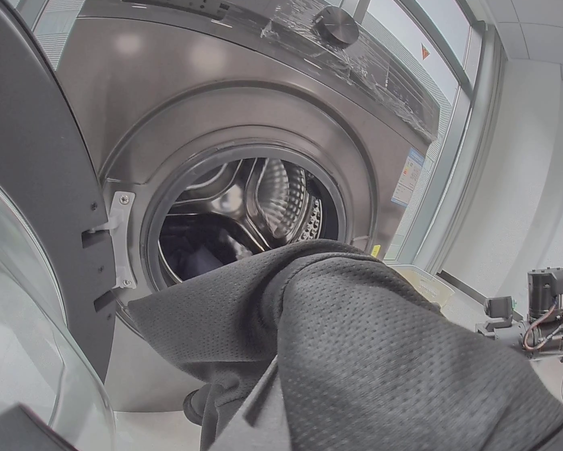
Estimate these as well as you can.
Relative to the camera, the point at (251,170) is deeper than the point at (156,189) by 30.9 cm.
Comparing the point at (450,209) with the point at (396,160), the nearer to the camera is the point at (396,160).
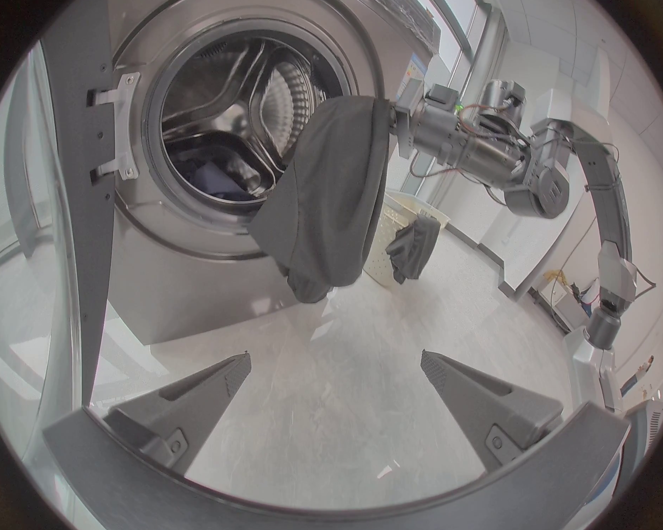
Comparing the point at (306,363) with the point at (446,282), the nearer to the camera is the point at (306,363).
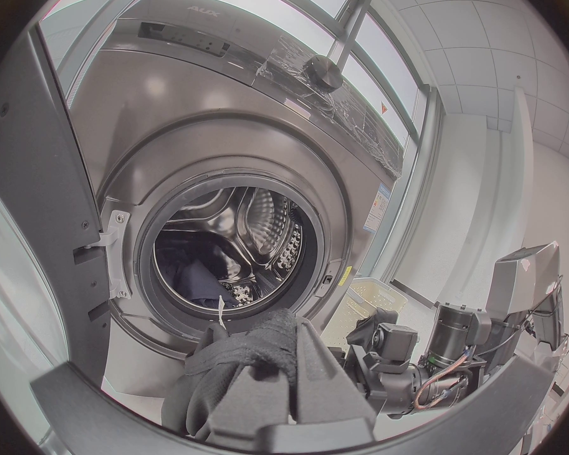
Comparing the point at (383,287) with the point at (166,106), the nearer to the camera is the point at (166,106).
